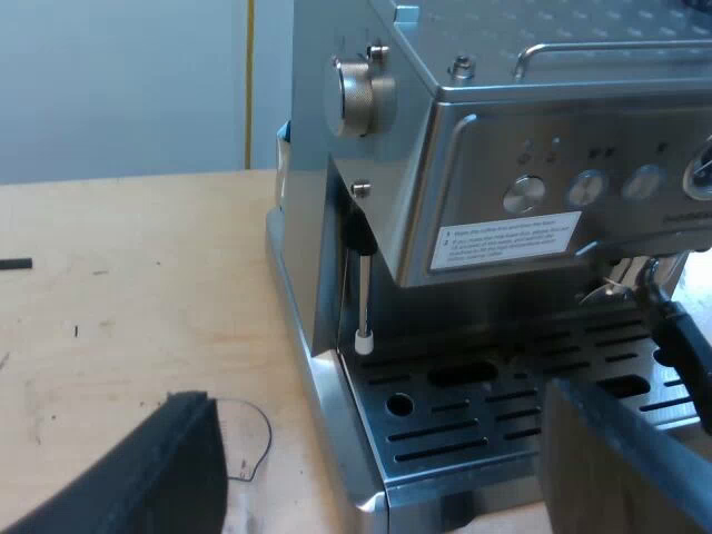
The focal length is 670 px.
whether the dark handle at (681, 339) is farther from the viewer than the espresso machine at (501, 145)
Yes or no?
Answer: yes
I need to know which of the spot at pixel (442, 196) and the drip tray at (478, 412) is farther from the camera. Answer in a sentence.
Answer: Looking at the spot at pixel (442, 196) and the drip tray at (478, 412), the one further back is the drip tray at (478, 412).
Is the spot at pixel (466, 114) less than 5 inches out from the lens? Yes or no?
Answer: no
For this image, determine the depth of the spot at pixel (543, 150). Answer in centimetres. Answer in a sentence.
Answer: Seen from the camera, the spot at pixel (543, 150) lies at a depth of 27.2 centimetres.
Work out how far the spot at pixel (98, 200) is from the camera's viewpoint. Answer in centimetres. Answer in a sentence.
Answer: The distance from the camera to the spot at pixel (98, 200) is 66.7 centimetres.
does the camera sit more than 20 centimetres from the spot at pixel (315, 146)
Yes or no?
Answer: yes
